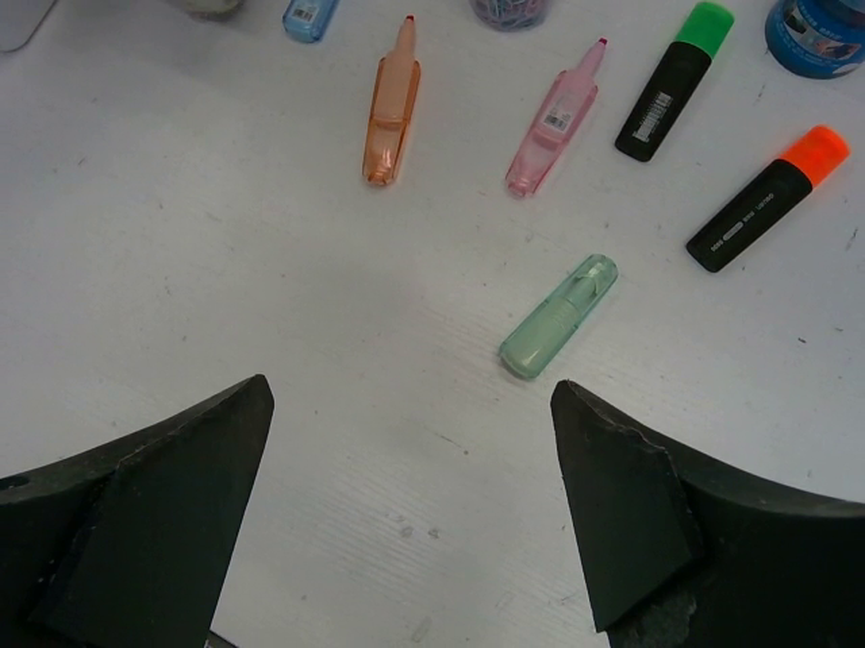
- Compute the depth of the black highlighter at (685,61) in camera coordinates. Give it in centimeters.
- 31.4 centimeters.
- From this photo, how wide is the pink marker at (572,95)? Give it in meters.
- 0.025 meters.
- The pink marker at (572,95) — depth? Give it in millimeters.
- 319 millimeters.
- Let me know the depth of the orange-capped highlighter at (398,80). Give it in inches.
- 13.0 inches.
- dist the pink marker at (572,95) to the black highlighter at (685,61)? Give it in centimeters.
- 7.0 centimeters.
